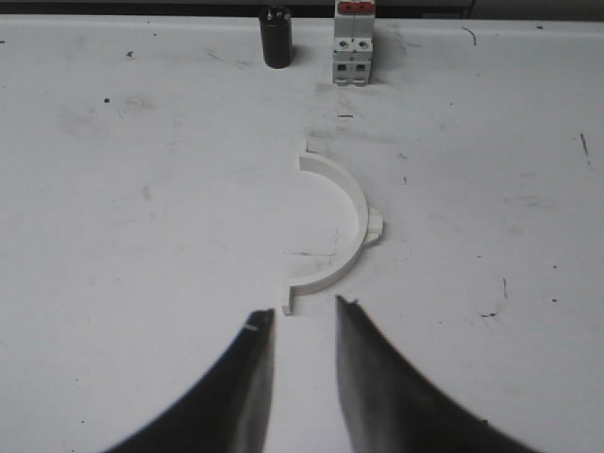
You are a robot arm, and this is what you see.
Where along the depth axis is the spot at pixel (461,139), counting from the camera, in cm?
About 42.0 centimeters
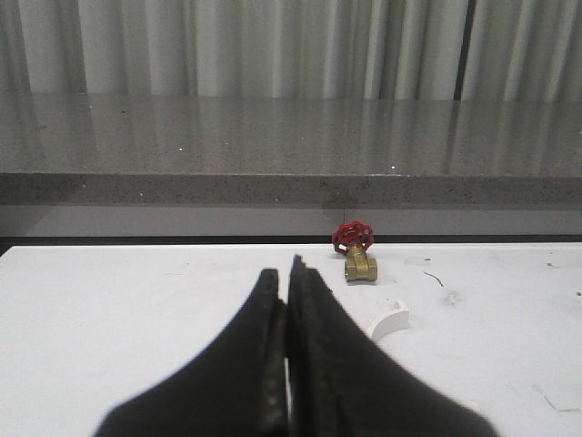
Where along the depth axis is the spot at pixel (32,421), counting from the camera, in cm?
About 31.4 centimeters
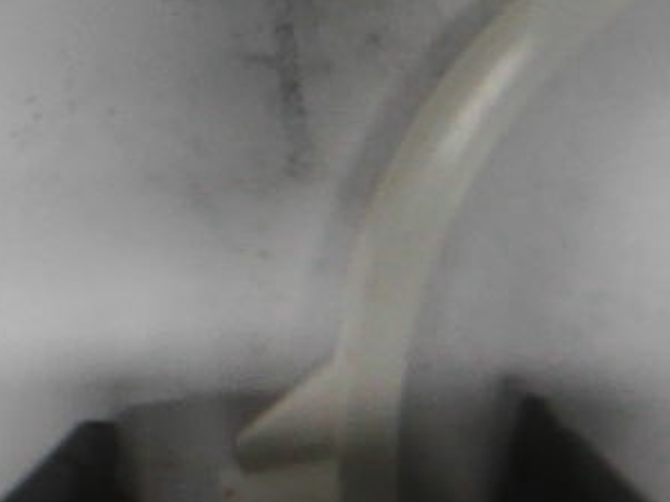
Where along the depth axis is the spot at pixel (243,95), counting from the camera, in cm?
About 11.7 centimeters
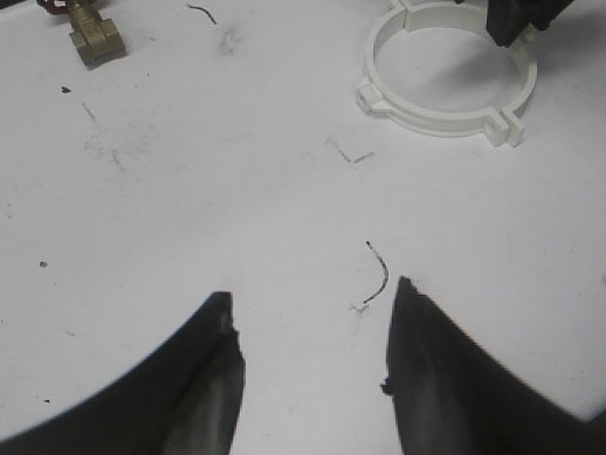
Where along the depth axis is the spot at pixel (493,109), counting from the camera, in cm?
About 38.6 centimeters
